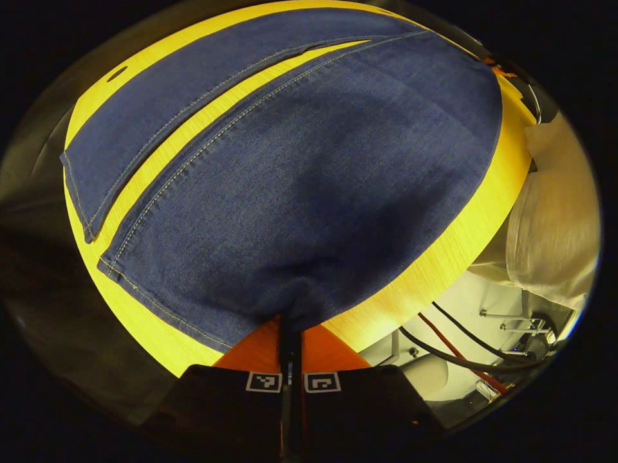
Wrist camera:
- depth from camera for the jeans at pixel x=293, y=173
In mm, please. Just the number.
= 123
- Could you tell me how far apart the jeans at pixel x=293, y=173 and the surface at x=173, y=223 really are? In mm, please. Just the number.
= 92
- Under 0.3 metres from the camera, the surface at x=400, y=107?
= Yes.
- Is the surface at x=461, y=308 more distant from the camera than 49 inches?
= No.
